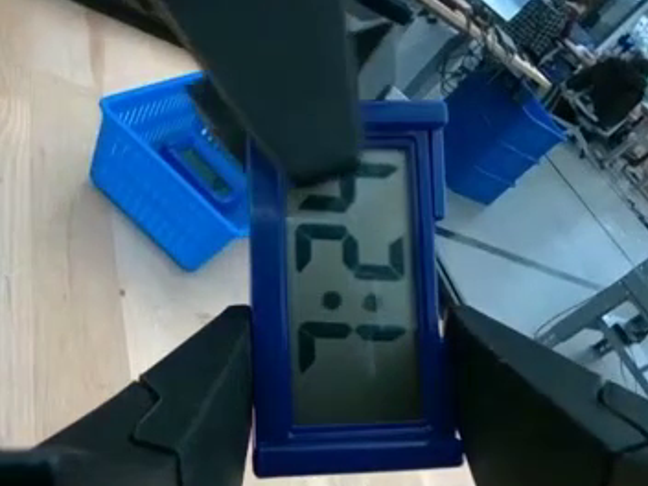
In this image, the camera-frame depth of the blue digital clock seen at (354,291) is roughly 100 millimetres.
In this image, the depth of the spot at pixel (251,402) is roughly 94 millimetres.
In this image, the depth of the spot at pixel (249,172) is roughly 100 millimetres.
